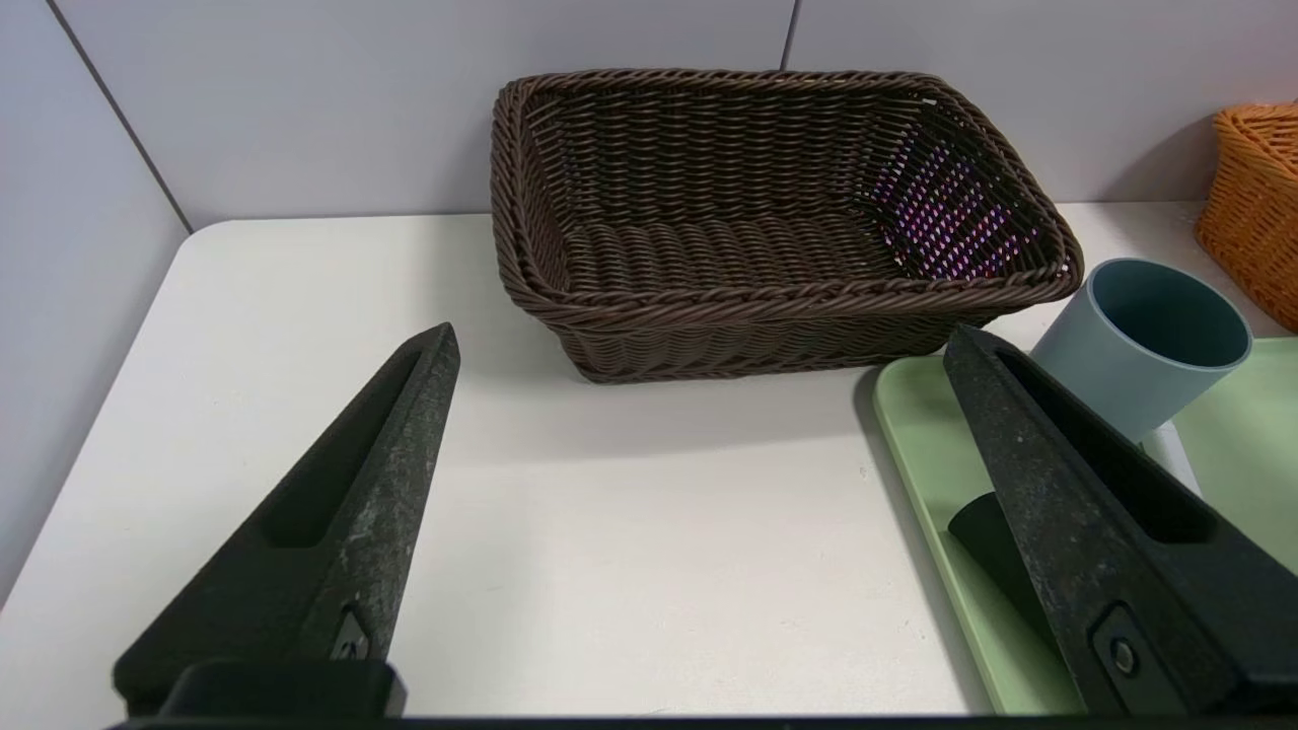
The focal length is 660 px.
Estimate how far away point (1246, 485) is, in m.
0.36
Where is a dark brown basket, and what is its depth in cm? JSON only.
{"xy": [771, 214], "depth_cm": 47.3}
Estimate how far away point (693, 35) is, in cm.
39.4
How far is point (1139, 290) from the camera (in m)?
0.33
